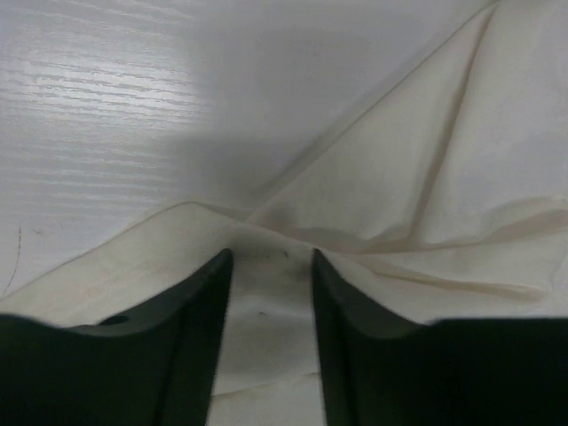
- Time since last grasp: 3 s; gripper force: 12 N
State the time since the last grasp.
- The time since the last grasp is 3 s.
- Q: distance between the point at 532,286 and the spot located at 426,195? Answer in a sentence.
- The estimated distance from the spot located at 426,195 to the point at 532,286 is 3.2 in.
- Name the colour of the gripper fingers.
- Black
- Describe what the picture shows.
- A dark two-fingered gripper is positioned over a rumpled cream-white cloth lying on a pale, shiny surface.
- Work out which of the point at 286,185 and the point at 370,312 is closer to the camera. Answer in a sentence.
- Of the point at 370,312 and the point at 286,185, the one nearer the lens is the point at 370,312.
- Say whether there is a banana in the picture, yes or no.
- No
